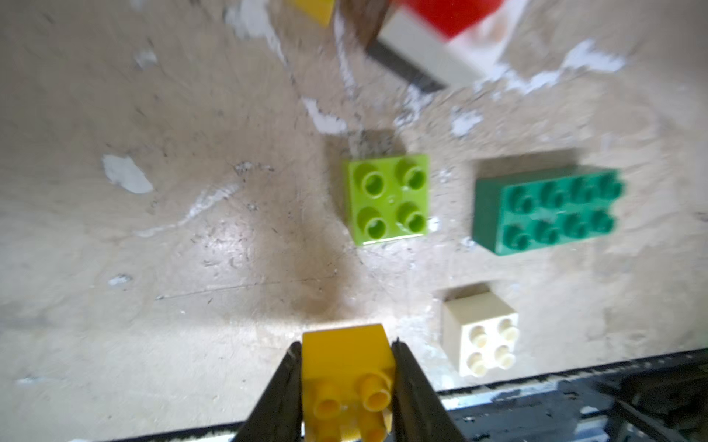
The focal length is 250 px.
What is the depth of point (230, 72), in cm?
9.2
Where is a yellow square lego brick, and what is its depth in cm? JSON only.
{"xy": [347, 356], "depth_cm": 8.3}
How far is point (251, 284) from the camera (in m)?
0.116
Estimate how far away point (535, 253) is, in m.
0.146
